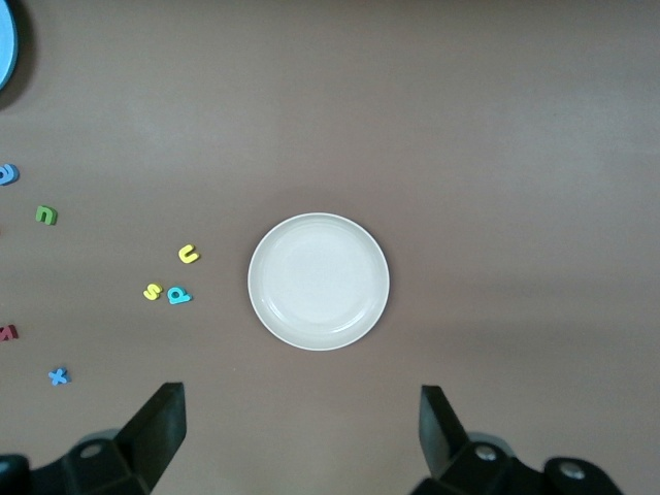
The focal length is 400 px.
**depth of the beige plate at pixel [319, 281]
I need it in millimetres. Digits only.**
576

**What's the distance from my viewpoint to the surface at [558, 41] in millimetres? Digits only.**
522

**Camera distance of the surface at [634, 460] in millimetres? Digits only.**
596

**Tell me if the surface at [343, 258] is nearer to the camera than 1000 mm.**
Yes

